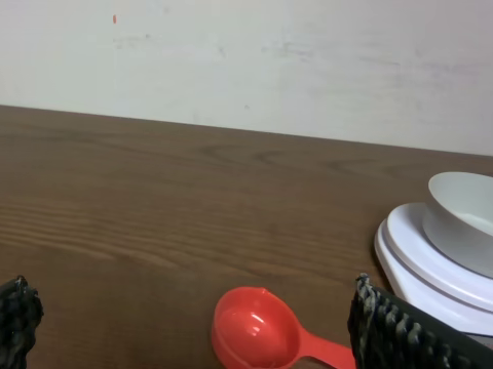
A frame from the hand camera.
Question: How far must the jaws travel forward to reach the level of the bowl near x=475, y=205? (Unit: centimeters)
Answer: The bowl near x=475, y=205: 21.4 centimeters.

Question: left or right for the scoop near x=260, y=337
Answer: Right, as far as I can tell.

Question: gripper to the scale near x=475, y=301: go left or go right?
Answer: Right.

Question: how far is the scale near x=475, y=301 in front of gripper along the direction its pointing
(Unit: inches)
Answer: Approximately 4.9 inches.

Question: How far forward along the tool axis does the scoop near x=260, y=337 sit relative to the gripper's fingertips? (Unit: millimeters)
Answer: Around 104 millimeters forward.

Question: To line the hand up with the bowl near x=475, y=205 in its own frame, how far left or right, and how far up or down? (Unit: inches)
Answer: You'd move 10.8 inches to the right and 3.5 inches down.

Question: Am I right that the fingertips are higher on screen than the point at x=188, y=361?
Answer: Yes.

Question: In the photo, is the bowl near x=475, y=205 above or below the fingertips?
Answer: In the photo, the bowl near x=475, y=205 is above the fingertips.

